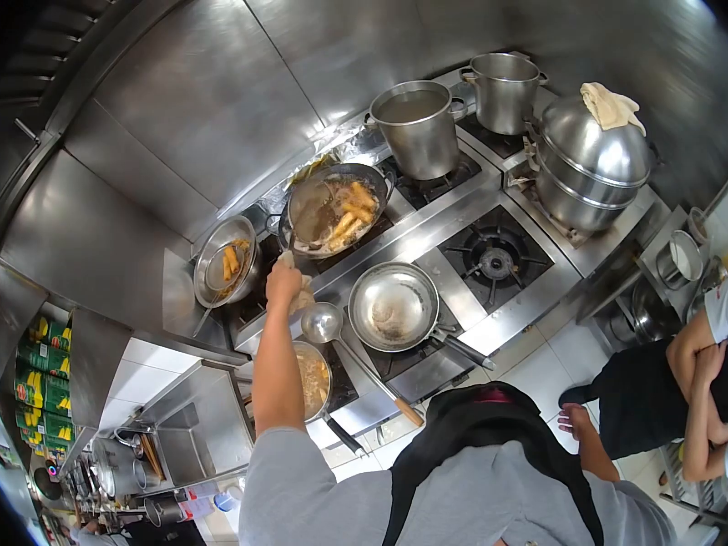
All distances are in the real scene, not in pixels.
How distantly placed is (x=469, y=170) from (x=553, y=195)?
1.040 feet

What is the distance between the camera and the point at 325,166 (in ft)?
3.375

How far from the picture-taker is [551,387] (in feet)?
3.941

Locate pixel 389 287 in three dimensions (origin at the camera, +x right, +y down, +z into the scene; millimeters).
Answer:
(84, 48, 928)

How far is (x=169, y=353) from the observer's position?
753mm

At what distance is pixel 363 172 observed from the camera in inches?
38.45

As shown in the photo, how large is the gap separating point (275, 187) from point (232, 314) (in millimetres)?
534

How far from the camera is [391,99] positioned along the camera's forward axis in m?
0.797

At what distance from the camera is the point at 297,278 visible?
61.6cm

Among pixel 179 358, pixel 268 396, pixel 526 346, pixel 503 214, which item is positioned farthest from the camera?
pixel 526 346

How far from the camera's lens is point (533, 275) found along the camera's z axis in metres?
0.791

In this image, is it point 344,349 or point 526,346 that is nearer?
point 344,349

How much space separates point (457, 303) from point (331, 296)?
45.0 cm

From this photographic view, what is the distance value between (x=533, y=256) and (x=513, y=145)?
17.54 inches

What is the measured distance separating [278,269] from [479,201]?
0.736 metres

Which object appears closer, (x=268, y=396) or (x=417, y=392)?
(x=268, y=396)

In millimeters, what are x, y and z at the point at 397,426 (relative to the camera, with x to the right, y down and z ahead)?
(200, 952, 1540)

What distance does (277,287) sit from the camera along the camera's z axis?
1.885 ft

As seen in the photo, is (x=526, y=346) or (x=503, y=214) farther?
(x=526, y=346)

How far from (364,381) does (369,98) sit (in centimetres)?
110.5

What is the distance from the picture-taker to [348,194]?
94.9cm

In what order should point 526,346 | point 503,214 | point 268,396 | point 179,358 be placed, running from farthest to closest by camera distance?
point 526,346, point 503,214, point 179,358, point 268,396

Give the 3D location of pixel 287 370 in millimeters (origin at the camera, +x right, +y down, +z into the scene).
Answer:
(-134, 169, 454)
